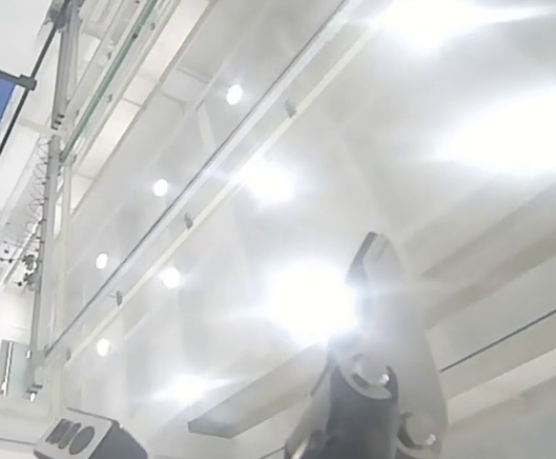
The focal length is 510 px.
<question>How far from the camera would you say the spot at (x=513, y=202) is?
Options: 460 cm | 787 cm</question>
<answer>460 cm</answer>
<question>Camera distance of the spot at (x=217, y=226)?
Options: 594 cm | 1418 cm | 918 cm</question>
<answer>594 cm</answer>
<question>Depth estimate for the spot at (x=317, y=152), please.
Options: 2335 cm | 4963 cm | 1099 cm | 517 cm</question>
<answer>517 cm</answer>
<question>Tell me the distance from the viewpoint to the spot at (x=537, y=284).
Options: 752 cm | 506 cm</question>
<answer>506 cm</answer>
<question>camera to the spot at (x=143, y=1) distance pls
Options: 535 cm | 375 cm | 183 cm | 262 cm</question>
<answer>535 cm</answer>
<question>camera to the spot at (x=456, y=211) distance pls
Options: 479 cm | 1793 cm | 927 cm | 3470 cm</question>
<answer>479 cm</answer>
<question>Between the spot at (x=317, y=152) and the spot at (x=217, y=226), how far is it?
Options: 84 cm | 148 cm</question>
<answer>148 cm</answer>
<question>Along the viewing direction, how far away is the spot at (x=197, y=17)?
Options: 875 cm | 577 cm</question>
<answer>577 cm</answer>
